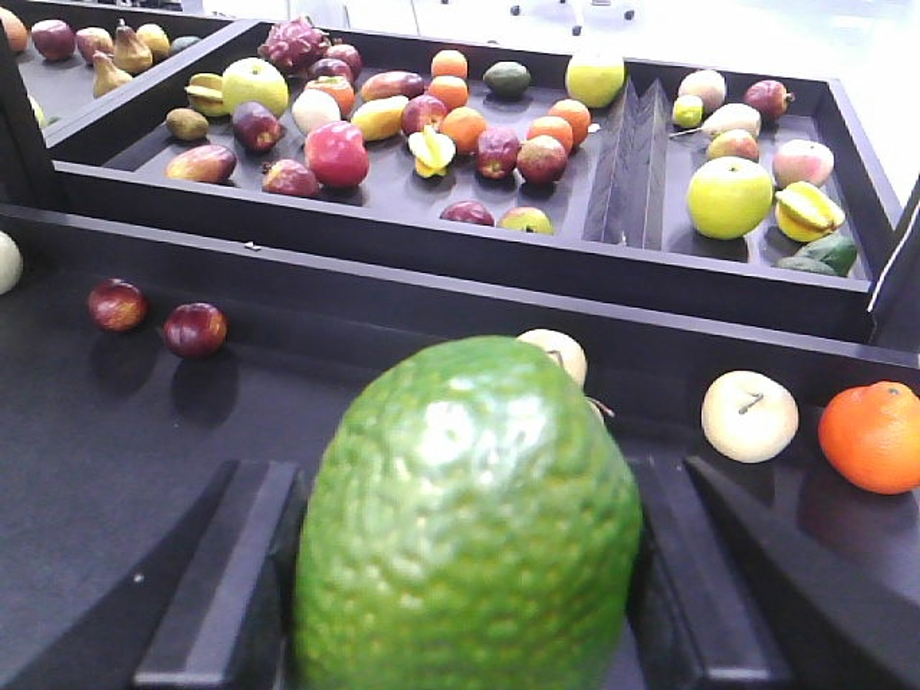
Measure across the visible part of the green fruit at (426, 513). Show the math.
Actual span ≈ 5.0 cm
Edge pixels: (308, 513), (640, 513)
Apparent span = 640 - 308 = 332 px
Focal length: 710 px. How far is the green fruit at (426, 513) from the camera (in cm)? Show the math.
Distance = focal length × actual span / apparent span = 710 × 5.0 / 332 = 10.7 cm
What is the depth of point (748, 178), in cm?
94.8
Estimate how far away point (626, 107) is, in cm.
128.1
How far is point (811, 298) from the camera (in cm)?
80.6
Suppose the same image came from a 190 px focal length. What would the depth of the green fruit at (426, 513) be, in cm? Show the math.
Distance = focal length × actual span / apparent span = 190 × 5.0 / 332 = 2.9 cm
